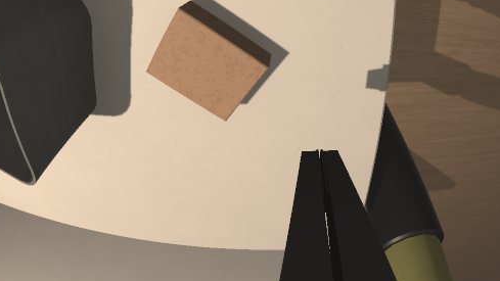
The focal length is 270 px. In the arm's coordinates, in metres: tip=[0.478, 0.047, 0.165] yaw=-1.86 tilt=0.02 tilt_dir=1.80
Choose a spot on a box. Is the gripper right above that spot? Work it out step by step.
Box: at (208, 60)
Where the gripper would land: (309, 79)
Gap right in the picture ≈ -0.059 m
Gap up in the picture ≈ 0.025 m
Picture right, in the arm's axes = (cos(yaw), sin(yaw)) = (cos(-1.86), sin(-1.86)) = (-0.285, -0.958)
Picture up, in the arm's axes = (-sin(yaw), cos(yaw)) = (0.958, -0.285)
Move = gap right * picture right + gap up * picture up = -0.059 * (-0.285, -0.958) + 0.025 * (0.958, -0.285) = (0.041, 0.049) m
Goal = tip + move = (0.478, 0.047) + (0.041, 0.049) = (0.519, 0.096) m
Distance to move = sqrt(0.041^2 + 0.049^2) = 0.064 m
Lined up (within 0.02 m)? 0.064 >= 0.02, so no
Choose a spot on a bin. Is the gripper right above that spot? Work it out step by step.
Bin: at (29, 75)
Where the gripper would land: (309, 79)
Gap right in the picture ≈ -0.155 m
Gap up in the picture ≈ 0.047 m
Picture right, in the arm's axes = (cos(yaw), sin(yaw)) = (cos(-1.86), sin(-1.86)) = (-0.285, -0.958)
Picture up, in the arm's axes = (-sin(yaw), cos(yaw)) = (0.958, -0.285)
Move = gap right * picture right + gap up * picture up = -0.155 * (-0.285, -0.958) + 0.047 * (0.958, -0.285) = (0.089, 0.135) m
Goal = tip + move = (0.478, 0.047) + (0.089, 0.135) = (0.567, 0.182) m
Distance to move = sqrt(0.089^2 + 0.135^2) = 0.162 m
Lined up (within 0.02 m)? 0.162 >= 0.02, so no
